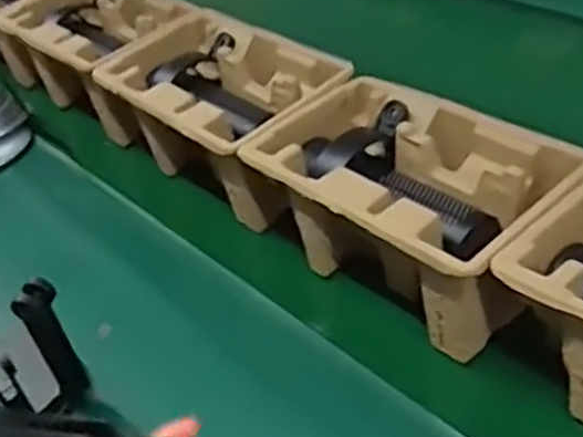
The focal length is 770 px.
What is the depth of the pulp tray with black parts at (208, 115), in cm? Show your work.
Edges: (93, 78), (352, 67)
Actual span ≈ 24.8 cm
Span in pixels = √((352 - 93)² + (78 - 67)²) = 259 px
Depth = focal length × actual span / span in pixels = 770 × 24.8 / 259 = 73.7 cm
